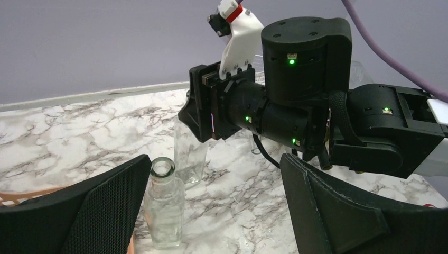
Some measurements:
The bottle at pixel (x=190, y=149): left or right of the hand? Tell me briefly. For alignment with the bottle at pixel (x=190, y=149), the direction of travel is left.
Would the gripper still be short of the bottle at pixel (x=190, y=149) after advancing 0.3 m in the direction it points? no
